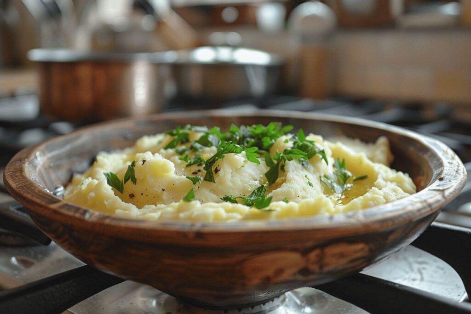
### Distance between the mashed potato @ (236,180) and the spot at pixel (294,257) please
Round it. Reply in plain English.
Measured in 3D, the distance from the mashed potato @ (236,180) to the spot at pixel (294,257) is 10 cm.

### Looking at this photo, what's the depth of the mashed potato @ (236,180)? Round it. Reply in plain English.
From where the picture was taken, the mashed potato @ (236,180) is about 42 cm away.

### Of the two, the spot at pixel (294,257) and the spot at pixel (47,258), which is closest to the camera? Reply in plain English.
Comparing how far the spot at pixel (294,257) and the spot at pixel (47,258) are from the camera, the nearer is the spot at pixel (294,257).

### Estimate the camera's range to the spot at pixel (250,165). Round it. Reply in plain English.
The spot at pixel (250,165) is at a depth of 43 cm.

### In this picture, how far from the camera is the spot at pixel (213,175)? Round it. Reply in plain English.
The camera sees the spot at pixel (213,175) at a depth of 41 cm.

### How far from the spot at pixel (47,258) is the spot at pixel (213,175)? Round it. Reply in plain English.
As the crow flies, the spot at pixel (213,175) to the spot at pixel (47,258) is 13 cm.

